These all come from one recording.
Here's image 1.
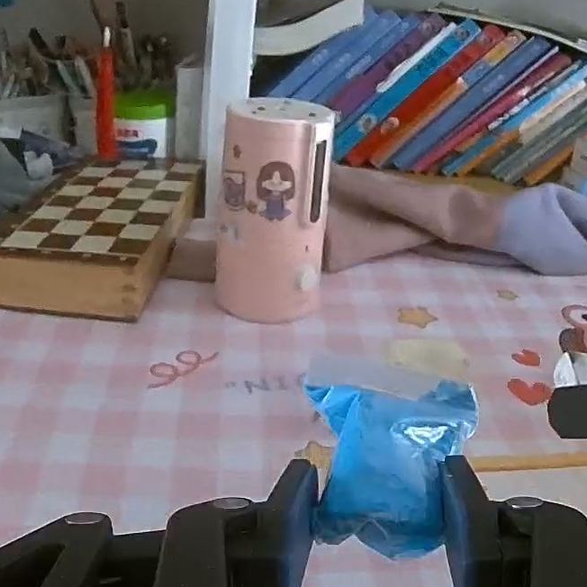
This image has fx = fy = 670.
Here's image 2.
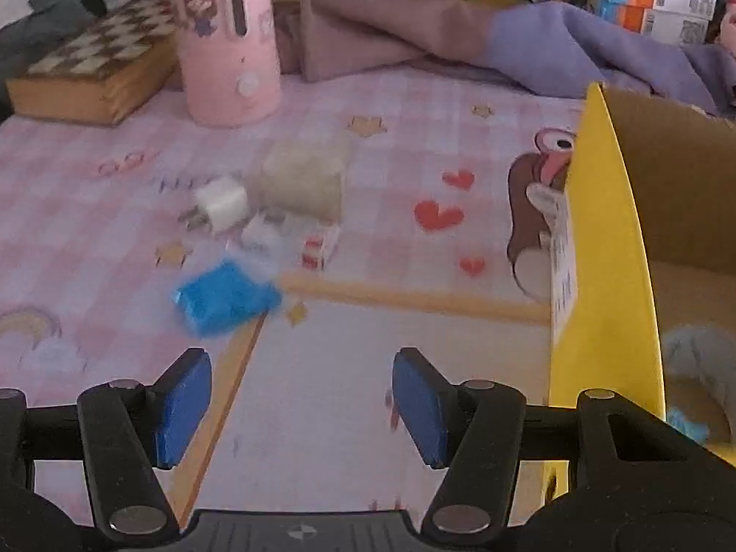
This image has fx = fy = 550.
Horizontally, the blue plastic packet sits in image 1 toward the right.
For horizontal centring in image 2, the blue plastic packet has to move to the right.
